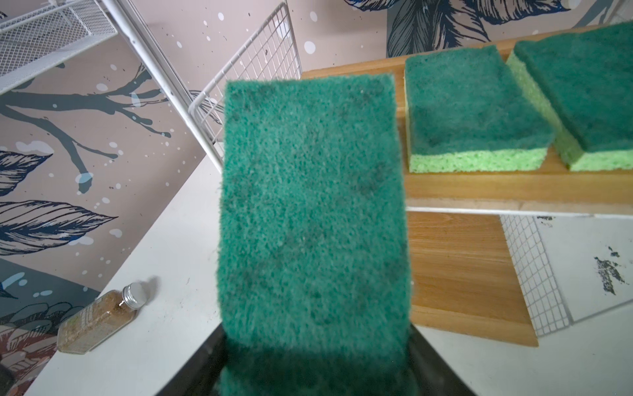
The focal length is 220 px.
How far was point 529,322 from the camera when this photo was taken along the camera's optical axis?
0.275 meters

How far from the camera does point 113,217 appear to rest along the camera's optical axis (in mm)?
521

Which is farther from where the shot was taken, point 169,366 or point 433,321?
point 169,366

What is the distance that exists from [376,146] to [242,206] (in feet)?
0.171

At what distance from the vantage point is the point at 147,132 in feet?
1.878

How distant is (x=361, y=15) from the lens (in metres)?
0.394

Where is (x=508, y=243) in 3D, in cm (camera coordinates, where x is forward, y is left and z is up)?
(33.2, -29.0, -6.9)

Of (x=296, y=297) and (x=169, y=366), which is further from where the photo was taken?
(x=169, y=366)

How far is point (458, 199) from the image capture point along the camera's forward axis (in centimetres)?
13.3

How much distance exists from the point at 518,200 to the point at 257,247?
141 mm

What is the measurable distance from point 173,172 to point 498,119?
0.738 meters

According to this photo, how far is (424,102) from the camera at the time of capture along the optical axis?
0.158 meters

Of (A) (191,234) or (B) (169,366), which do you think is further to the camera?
(A) (191,234)

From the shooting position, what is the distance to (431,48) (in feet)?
1.312

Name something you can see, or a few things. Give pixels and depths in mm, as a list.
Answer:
- green sponge (313,212): 79 mm

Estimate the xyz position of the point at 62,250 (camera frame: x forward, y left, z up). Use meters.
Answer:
(0.446, 0.510, -0.106)

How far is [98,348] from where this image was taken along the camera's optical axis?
0.385m

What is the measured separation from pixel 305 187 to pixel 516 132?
0.408ft
